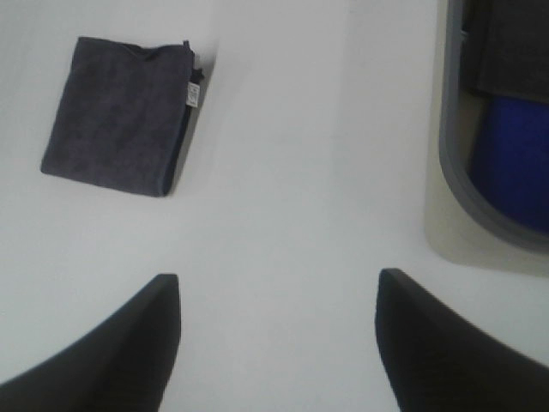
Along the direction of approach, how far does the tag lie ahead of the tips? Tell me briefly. 37.5 centimeters more.
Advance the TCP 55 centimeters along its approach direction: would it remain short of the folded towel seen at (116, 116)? no
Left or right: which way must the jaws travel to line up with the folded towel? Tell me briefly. Left!
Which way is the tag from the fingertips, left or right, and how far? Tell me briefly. Just about 8.1 centimeters left.
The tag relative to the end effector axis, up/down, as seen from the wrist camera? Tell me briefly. It's 0.4 centimeters up.
